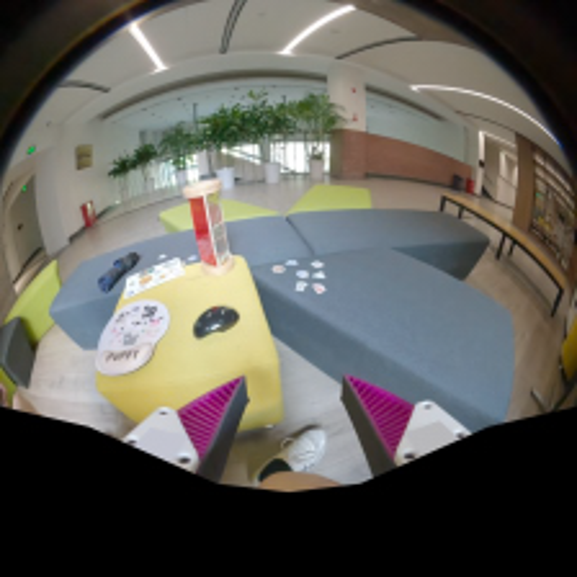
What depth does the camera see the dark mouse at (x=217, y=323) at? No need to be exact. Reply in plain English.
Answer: From where the picture was taken, the dark mouse at (x=217, y=323) is about 440 millimeters away.
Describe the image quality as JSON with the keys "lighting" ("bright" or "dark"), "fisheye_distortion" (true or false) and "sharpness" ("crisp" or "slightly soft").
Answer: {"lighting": "bright", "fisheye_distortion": true, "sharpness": "slightly soft"}
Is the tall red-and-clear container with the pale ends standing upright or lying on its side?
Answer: standing upright
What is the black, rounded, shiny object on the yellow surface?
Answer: a computer mouse
